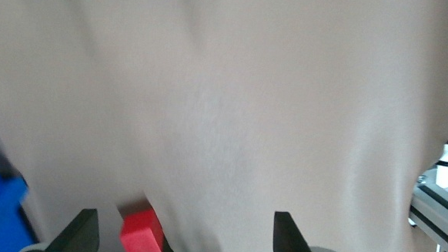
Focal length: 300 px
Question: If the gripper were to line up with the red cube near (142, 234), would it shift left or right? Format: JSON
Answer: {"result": "left"}

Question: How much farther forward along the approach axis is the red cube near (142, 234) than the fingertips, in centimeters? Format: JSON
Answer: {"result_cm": 13.5}

